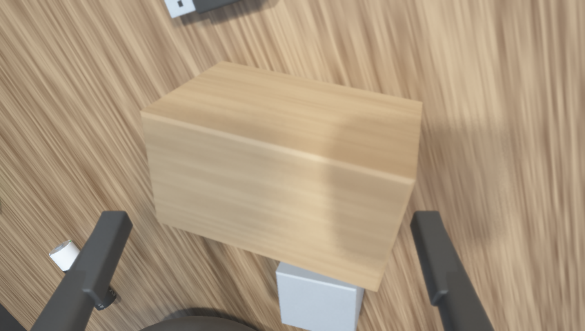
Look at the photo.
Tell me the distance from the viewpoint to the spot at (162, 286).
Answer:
about 9.2 in
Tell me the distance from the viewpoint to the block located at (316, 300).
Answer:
about 5.6 in
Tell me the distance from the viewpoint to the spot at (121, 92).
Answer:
about 6.3 in
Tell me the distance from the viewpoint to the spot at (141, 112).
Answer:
about 3.9 in
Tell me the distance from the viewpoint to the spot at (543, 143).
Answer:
about 4.6 in
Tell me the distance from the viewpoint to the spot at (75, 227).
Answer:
about 9.0 in
